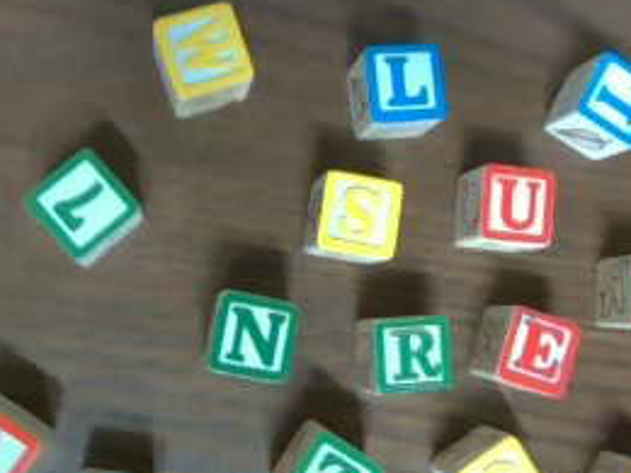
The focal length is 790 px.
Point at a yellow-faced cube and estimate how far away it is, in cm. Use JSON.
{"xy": [353, 200], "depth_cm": 29.8}
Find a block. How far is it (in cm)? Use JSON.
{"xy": [612, 93], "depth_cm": 31.9}
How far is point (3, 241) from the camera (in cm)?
30.3
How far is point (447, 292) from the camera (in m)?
0.335
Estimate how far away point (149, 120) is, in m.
0.315
